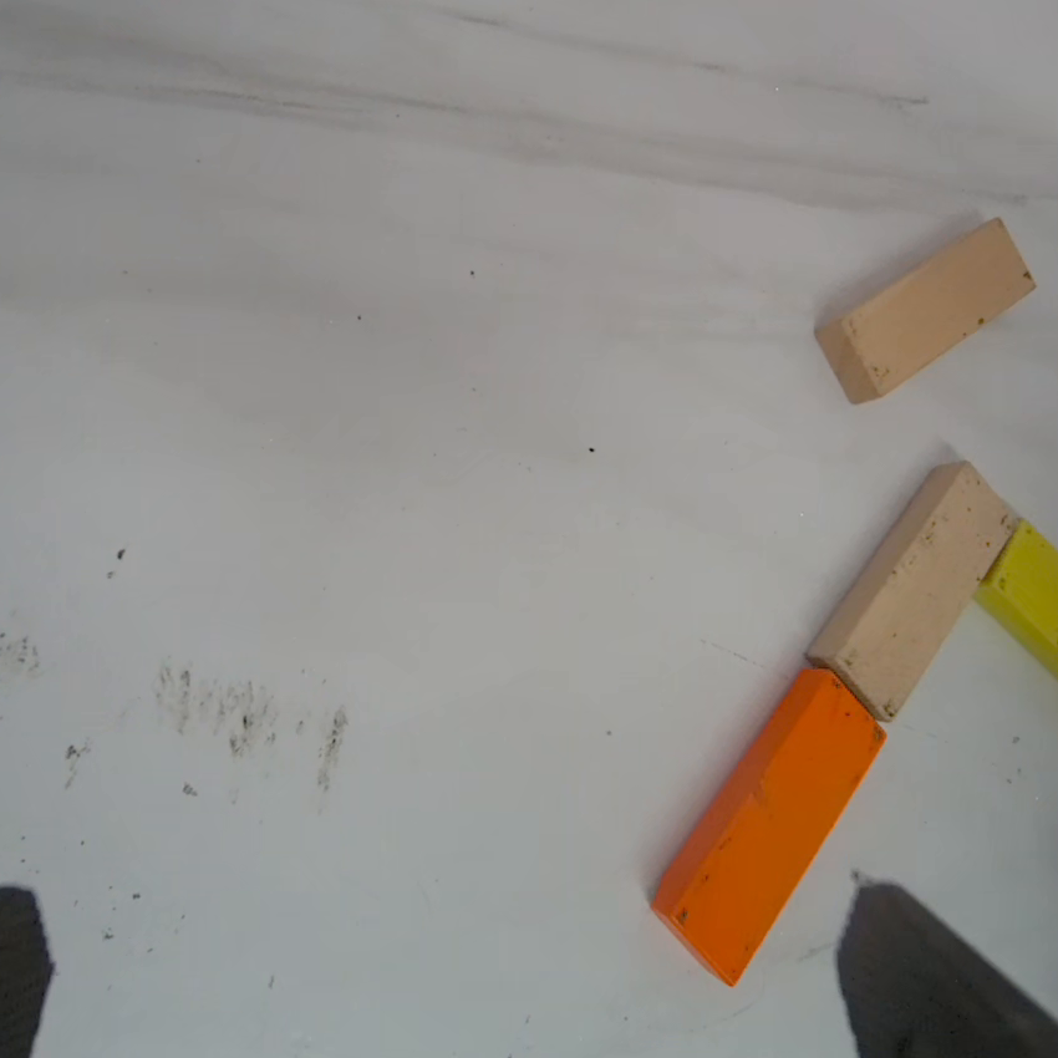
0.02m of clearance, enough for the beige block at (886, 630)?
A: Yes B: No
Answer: B
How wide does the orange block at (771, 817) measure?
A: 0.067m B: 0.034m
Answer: B
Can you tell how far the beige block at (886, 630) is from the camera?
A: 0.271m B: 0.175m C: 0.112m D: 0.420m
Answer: A
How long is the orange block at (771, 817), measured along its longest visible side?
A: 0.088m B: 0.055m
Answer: A
